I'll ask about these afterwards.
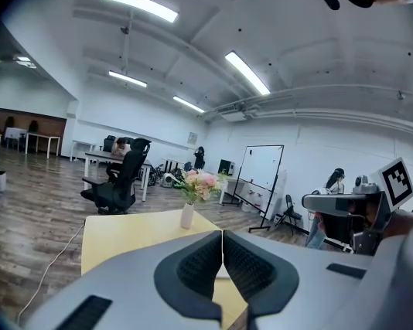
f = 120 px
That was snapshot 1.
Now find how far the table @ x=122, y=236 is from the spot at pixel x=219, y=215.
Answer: 2.4 meters
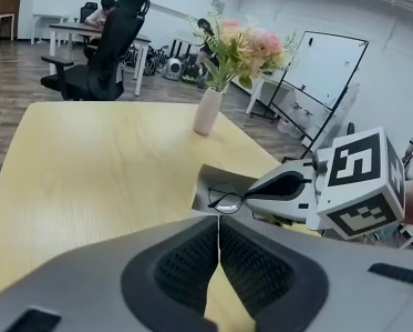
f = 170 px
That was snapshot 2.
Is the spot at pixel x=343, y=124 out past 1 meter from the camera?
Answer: yep
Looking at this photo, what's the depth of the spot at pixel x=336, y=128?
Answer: 2.5 meters
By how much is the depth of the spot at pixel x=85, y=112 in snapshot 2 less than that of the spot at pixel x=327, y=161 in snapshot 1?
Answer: 1.7 meters
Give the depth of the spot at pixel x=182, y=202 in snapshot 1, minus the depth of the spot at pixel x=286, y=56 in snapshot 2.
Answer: 2.5 meters
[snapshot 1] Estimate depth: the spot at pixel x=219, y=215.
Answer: 2.5 meters
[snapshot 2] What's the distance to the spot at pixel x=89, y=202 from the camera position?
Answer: 0.2 meters
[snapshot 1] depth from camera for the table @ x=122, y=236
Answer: 0.4 meters
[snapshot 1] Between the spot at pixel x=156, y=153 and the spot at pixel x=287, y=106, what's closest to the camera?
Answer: the spot at pixel x=287, y=106
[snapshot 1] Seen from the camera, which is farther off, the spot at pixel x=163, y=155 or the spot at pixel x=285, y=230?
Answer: the spot at pixel x=163, y=155
